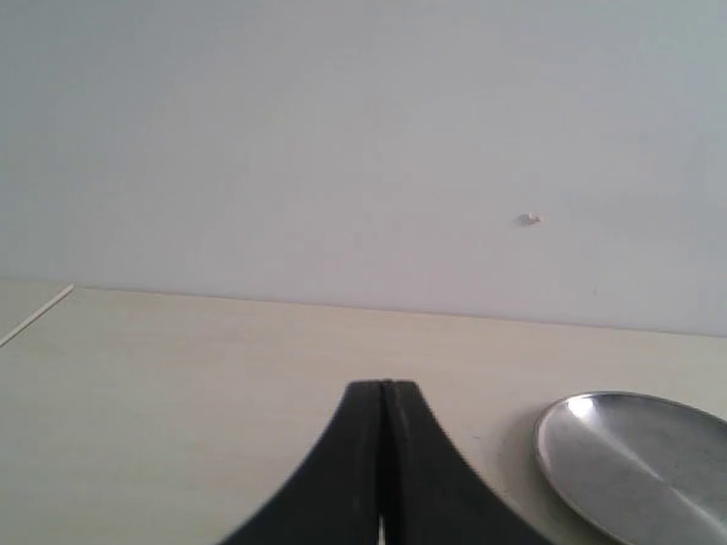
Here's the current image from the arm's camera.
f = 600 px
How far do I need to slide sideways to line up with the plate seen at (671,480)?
21.9 cm right
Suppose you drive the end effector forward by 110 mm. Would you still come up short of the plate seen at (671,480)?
yep
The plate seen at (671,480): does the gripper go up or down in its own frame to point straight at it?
down
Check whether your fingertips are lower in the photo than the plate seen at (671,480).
nope
